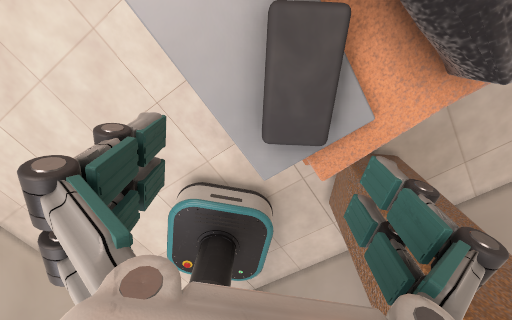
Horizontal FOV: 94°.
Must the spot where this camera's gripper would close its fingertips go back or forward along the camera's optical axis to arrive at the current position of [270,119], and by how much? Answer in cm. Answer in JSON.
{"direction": "forward", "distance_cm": 8.9}

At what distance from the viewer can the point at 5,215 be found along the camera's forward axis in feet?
4.246

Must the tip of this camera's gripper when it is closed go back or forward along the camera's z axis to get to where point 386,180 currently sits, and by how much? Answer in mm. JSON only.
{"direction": "back", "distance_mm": 25}

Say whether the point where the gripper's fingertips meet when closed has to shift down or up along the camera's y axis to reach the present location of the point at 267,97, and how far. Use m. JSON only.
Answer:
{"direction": "up", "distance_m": 0.066}

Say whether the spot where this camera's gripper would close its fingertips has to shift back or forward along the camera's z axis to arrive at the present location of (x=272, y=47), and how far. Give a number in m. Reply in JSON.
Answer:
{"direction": "forward", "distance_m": 0.060}

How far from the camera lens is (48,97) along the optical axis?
0.997 metres

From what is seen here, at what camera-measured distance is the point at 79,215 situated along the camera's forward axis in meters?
0.062

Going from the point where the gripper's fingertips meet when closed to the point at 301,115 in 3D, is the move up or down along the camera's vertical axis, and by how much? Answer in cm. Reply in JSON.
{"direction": "up", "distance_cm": 5.0}

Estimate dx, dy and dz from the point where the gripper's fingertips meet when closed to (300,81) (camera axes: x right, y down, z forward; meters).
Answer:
(0.036, -0.079, 0.072)

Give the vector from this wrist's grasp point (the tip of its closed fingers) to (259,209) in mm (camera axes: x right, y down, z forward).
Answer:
(10, 206, 881)

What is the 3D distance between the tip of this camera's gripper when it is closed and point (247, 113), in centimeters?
13.2

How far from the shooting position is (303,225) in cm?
128.9

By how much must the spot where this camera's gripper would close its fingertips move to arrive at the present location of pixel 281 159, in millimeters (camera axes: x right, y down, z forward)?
(26, -7, 143)

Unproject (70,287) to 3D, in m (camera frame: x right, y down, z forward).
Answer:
(-0.059, 0.041, 0.077)

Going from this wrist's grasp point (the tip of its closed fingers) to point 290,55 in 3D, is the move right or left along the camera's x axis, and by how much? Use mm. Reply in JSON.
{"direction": "right", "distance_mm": 26}

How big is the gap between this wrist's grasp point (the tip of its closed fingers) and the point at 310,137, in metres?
0.114

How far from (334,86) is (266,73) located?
0.065 meters

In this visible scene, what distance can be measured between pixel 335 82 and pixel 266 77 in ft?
0.210

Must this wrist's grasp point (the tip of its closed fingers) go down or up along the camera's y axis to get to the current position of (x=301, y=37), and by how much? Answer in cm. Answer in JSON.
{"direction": "up", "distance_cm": 11.1}

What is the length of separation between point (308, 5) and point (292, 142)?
12.1 centimetres
